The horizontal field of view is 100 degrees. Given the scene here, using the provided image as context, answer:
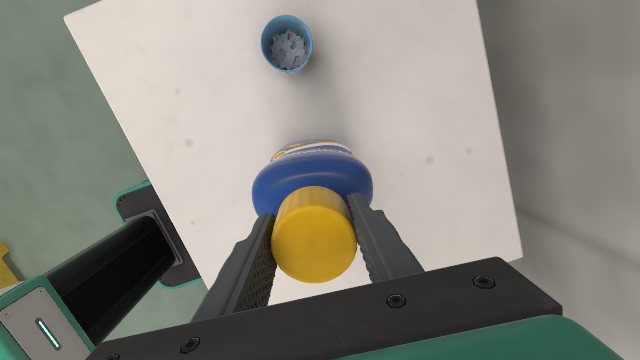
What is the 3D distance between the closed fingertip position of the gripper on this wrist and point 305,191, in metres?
0.025

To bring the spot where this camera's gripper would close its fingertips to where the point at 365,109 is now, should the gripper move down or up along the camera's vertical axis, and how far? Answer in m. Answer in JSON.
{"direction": "up", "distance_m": 0.134}

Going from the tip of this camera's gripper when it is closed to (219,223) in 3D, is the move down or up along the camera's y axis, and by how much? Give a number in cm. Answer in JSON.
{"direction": "down", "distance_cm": 4.5}

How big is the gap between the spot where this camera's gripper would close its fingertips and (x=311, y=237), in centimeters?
3.6

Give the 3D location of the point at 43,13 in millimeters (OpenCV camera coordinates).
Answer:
(-1136, -684, 1109)

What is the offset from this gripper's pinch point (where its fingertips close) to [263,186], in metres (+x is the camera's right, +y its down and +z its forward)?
(-0.042, -0.022, 0.038)

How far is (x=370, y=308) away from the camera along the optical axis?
6.3cm

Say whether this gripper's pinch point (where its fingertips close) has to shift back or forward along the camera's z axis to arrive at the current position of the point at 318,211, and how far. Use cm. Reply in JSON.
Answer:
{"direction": "back", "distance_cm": 4.0}

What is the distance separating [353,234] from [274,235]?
43mm

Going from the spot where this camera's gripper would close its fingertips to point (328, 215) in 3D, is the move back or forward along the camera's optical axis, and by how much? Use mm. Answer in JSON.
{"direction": "back", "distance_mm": 39}

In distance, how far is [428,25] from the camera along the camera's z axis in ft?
1.256

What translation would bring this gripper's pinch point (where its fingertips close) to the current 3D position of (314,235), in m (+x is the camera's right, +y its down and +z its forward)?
(0.001, 0.003, -0.036)

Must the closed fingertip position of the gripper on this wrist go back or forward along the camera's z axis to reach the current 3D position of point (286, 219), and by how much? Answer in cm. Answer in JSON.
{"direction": "back", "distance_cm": 3.9}

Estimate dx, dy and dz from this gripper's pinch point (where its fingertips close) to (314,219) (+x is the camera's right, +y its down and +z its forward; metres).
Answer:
(0.001, -0.006, -0.038)

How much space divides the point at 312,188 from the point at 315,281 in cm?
5.6

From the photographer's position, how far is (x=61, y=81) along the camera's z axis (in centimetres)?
117.4

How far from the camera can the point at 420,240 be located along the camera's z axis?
0.466m

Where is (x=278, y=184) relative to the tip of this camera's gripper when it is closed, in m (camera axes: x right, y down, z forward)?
(-0.027, -0.023, 0.023)

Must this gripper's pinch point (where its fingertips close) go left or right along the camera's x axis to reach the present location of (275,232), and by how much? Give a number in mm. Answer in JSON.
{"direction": "left", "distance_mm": 20}
